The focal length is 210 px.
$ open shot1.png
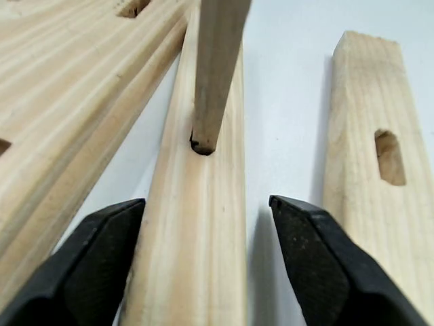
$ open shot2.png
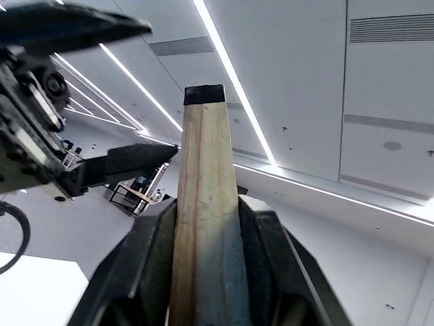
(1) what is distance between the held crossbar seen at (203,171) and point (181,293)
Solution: 5.5 cm
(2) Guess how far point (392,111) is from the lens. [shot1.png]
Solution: 12.4 cm
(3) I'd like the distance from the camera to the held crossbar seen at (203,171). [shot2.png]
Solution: 10.6 cm
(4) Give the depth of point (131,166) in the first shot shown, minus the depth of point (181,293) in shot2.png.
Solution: 4.2 cm
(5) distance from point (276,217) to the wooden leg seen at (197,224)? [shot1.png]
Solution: 3.7 cm
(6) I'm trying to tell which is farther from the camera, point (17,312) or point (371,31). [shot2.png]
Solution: point (371,31)
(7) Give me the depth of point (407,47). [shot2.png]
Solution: 123.3 cm
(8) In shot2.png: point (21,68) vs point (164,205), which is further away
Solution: point (21,68)
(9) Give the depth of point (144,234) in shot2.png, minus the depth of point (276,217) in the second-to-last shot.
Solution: -2.5 cm
